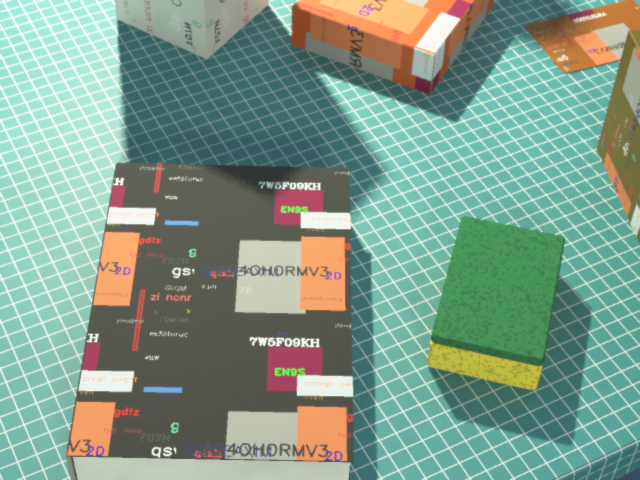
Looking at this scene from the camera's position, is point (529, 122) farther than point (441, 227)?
Yes

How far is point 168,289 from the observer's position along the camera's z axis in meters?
0.618

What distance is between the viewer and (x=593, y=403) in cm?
61.9

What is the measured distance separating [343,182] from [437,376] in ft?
0.397

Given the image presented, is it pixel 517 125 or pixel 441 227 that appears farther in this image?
pixel 517 125

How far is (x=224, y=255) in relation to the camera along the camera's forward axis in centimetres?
63.4

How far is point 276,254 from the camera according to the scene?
636 millimetres

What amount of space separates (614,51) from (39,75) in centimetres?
37.5

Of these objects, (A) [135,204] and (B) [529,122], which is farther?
(B) [529,122]

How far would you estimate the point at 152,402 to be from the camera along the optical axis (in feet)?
1.874

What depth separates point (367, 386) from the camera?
62.2cm

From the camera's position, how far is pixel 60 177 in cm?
71.7

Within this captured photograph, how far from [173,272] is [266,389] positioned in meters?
0.087

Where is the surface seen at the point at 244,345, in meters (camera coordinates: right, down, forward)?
(-0.037, 0.051, 0.595)

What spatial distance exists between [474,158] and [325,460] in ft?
0.834

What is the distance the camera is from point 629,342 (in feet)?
2.120

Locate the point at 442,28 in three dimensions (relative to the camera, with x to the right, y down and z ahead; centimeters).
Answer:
(7.7, -13.3, 77.0)
